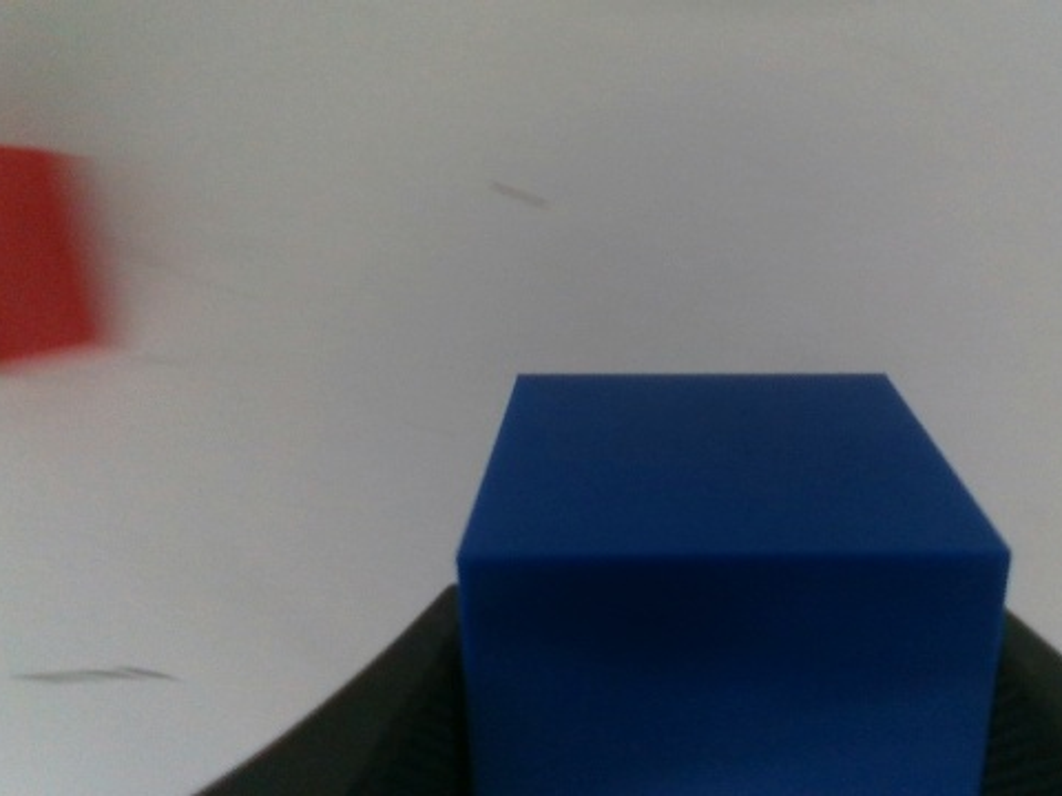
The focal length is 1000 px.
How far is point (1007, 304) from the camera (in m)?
0.262
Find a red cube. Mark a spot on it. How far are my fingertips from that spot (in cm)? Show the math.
Where the fingertips would meet: at (708, 672), depth ≈ 11.9 cm
Red cube: at (18, 250), depth ≈ 24.1 cm
Ahead = object depth − fingertip depth = 24.1 − 11.9 = 12.2 cm
Right of the fingertips ≈ -15.8 cm
Down from the fingertips ≈ -6.9 cm
Straight-line distance = √(ahead² + right² + down²) = √(12.2² + (-15.8)² + (-6.9)²) = 21.1 cm
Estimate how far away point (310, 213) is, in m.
0.259
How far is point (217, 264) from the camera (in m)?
0.261
